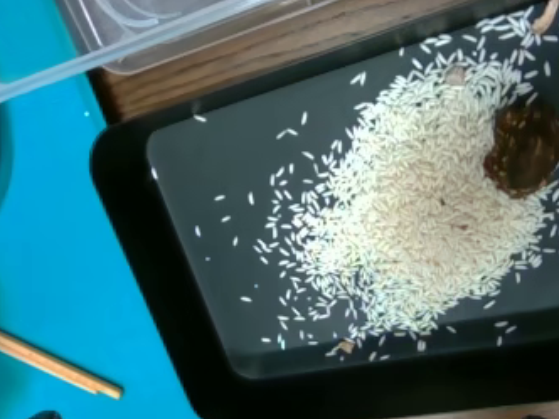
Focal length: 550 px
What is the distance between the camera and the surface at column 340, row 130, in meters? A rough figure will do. 0.28 meters
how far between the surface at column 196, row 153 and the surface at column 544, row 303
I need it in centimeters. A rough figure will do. 20 centimeters
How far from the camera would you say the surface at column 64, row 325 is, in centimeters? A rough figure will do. 37 centimeters
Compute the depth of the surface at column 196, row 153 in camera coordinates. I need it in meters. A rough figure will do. 0.31 meters
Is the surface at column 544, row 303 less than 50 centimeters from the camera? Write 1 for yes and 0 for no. 1
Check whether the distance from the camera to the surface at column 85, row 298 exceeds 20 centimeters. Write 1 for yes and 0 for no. 1
